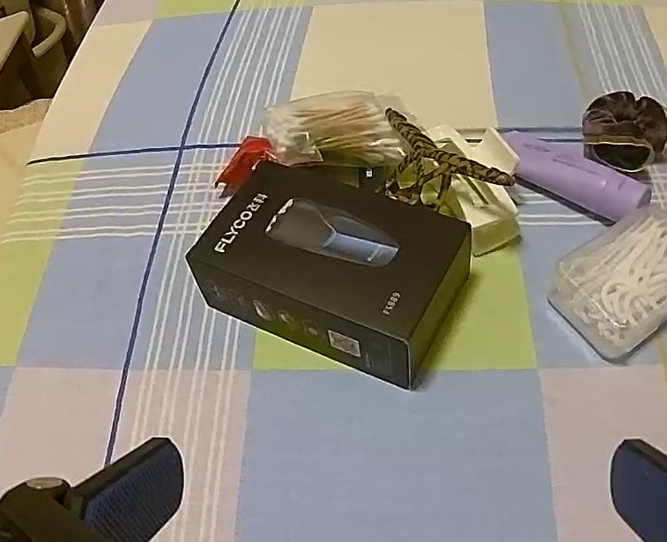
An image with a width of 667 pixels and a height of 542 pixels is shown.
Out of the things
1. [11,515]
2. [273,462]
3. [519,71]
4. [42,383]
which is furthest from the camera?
[519,71]

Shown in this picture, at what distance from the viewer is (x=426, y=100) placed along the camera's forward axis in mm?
447

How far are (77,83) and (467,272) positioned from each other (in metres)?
0.363

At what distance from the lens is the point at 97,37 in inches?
21.39

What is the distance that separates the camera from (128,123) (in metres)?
0.466

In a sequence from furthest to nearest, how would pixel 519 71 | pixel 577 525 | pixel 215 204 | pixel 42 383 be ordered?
1. pixel 519 71
2. pixel 215 204
3. pixel 42 383
4. pixel 577 525

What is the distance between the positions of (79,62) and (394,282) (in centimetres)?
38.2

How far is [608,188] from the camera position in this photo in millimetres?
354

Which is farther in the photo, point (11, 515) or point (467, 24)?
point (467, 24)

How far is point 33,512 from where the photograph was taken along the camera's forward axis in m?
0.086

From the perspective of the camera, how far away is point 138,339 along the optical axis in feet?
1.164

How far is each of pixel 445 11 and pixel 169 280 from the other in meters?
0.319

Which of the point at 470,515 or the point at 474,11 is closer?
the point at 470,515

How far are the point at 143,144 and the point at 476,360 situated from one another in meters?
0.280

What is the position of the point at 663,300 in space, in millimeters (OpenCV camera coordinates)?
(171, 15, 310)

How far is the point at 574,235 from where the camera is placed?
0.368 meters

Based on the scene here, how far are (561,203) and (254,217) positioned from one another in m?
0.187

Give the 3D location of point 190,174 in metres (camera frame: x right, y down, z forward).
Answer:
(-0.096, -0.064, 0.430)

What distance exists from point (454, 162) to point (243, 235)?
12.5 centimetres

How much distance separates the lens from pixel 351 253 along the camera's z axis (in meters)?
0.319

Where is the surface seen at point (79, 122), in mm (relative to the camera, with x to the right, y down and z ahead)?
(-199, -115, 476)

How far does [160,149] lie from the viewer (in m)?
0.447

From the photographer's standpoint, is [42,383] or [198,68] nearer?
[42,383]
